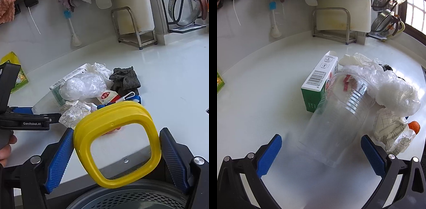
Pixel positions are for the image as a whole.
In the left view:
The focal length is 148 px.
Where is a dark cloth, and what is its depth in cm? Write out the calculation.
Location: (126, 77)
Edges: (113, 82), (138, 80)
Span in the image = sqrt((138 - 113)^2 + (82 - 80)^2) = 25 px
Actual span ≈ 5.1 cm
Depth = focal length * actual span / span in the image = 148 * 5.1 / 25 = 30.2 cm
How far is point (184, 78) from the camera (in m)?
0.301
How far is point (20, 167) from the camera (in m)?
0.066
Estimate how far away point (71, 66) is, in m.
0.589
